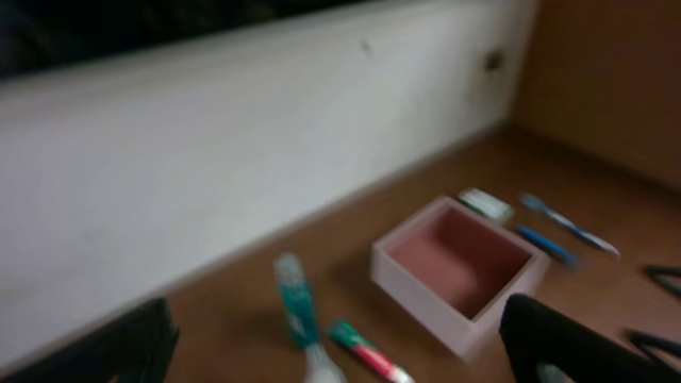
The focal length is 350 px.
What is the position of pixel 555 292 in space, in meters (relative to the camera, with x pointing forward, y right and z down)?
(0.598, 0.375, 0.174)

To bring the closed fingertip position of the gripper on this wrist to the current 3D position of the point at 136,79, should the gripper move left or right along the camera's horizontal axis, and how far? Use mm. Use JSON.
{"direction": "left", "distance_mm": 269}

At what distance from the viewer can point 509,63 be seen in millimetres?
939

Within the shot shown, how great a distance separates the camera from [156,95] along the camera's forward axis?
1.561 feet

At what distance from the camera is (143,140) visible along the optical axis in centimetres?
49.7

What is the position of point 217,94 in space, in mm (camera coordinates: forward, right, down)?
(525, -189, -149)

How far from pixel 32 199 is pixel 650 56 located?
116.4 centimetres

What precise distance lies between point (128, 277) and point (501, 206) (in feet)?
2.405

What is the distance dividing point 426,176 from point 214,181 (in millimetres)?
516

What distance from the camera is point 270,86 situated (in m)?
0.569

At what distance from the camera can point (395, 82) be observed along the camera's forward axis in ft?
2.385

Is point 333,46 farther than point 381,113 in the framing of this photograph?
No

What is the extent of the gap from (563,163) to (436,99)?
0.379 metres

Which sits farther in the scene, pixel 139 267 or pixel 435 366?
pixel 139 267

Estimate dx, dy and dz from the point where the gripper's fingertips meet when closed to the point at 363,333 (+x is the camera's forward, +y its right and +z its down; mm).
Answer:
(462, 36, 195)

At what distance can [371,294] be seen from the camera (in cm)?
61.3

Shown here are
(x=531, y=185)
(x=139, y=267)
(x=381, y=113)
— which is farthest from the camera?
(x=531, y=185)

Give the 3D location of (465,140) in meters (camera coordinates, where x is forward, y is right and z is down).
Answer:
(0.994, 0.357, -0.148)

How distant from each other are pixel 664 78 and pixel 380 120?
62.1cm

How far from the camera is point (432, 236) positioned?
0.699 m

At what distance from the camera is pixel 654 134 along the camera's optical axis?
2.594 feet

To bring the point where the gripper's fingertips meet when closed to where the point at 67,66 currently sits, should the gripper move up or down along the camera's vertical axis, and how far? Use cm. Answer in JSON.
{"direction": "up", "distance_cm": 18.3}

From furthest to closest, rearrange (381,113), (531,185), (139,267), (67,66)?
(531,185) → (381,113) → (139,267) → (67,66)

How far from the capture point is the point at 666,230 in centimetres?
69.5

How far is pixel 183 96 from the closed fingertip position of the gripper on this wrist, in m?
0.493

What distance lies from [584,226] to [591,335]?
0.794m

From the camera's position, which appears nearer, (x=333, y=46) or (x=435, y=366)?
(x=435, y=366)
